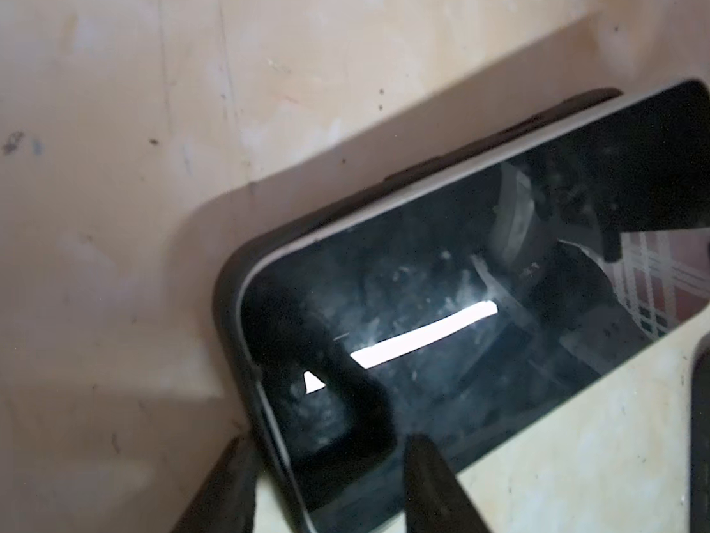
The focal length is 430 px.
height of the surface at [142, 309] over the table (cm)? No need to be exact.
Approximately 0 cm

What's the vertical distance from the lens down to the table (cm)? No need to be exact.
Approximately 9 cm

